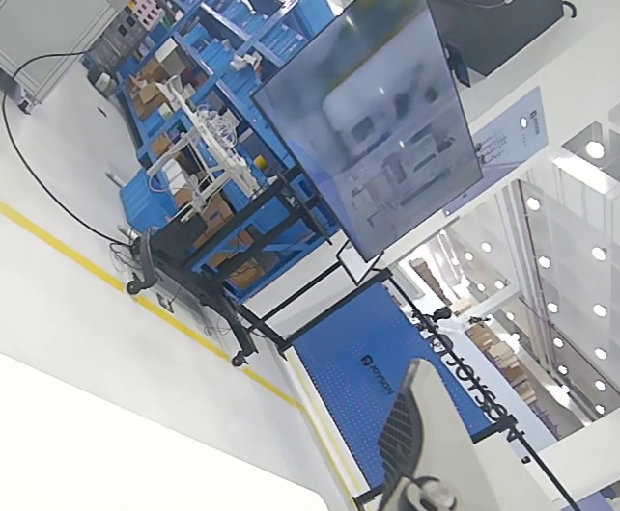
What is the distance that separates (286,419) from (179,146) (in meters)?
2.02

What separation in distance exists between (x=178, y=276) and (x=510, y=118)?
2.53 meters

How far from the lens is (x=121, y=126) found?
453.3 centimetres

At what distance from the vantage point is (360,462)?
333.0 centimetres

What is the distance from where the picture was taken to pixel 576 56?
3.63 metres

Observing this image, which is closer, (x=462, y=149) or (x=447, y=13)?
(x=462, y=149)

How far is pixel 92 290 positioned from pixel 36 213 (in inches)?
18.13

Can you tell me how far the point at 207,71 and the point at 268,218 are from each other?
1.99 m

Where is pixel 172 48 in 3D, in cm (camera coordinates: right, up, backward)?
(-140.1, 213.9, -498.3)

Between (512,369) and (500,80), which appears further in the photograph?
(512,369)

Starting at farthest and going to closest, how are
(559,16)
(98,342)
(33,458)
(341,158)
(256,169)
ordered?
1. (559,16)
2. (256,169)
3. (341,158)
4. (98,342)
5. (33,458)

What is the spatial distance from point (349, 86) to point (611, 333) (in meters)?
5.44

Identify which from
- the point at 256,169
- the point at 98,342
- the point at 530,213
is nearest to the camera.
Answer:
the point at 98,342

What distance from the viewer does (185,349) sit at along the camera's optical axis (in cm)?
244.3

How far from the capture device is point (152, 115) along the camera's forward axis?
15.053 ft

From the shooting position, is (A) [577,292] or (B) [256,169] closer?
(B) [256,169]

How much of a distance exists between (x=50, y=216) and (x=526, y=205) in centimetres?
547.0

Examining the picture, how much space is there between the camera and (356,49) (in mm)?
2233

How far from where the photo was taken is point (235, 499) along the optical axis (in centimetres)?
61.7

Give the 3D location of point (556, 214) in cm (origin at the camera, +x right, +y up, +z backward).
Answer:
(264.5, 40.7, -594.6)

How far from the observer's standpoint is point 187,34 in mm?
5048

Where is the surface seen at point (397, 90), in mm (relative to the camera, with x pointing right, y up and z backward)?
(384, 750, -2460)

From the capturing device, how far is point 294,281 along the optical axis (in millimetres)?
3757
